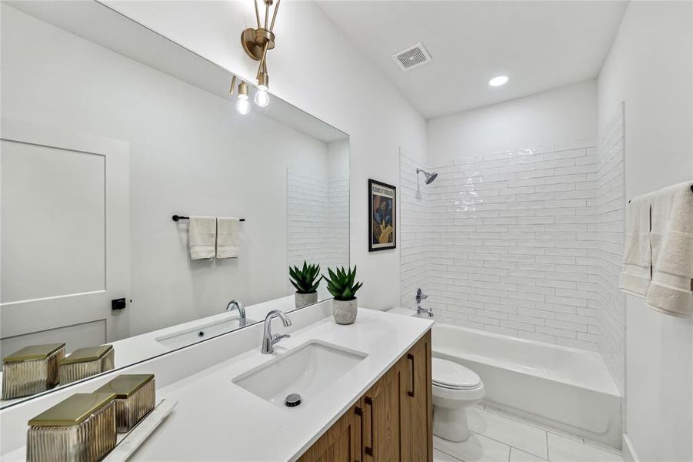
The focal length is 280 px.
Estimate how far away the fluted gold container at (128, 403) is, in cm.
70.7
